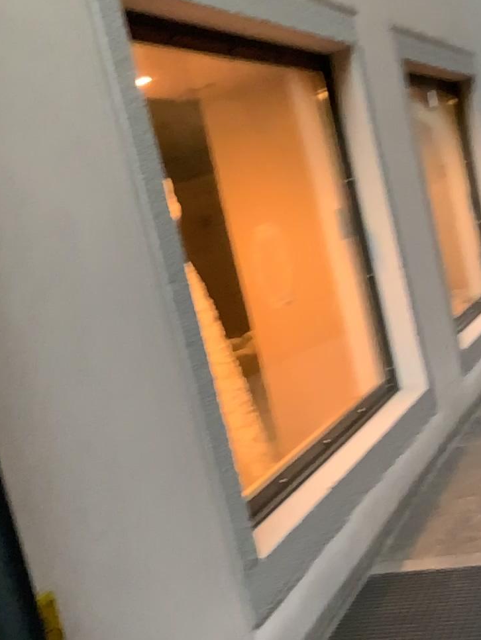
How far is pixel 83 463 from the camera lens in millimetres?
2298

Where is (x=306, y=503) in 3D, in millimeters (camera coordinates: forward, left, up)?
(3565, -224, -622)

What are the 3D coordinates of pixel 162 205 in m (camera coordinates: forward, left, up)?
(2.87, 0.21, 0.30)

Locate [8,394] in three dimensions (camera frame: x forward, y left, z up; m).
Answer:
(2.14, 0.46, -0.15)

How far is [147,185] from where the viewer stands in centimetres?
280

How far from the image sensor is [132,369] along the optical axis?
8.41 ft

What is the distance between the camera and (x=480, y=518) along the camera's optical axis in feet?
13.6

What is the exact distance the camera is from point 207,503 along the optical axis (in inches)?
110

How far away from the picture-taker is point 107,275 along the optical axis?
2.54m

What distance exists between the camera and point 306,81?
4569 millimetres

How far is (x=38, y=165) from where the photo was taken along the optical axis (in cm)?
237

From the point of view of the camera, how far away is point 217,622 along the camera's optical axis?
2740 mm
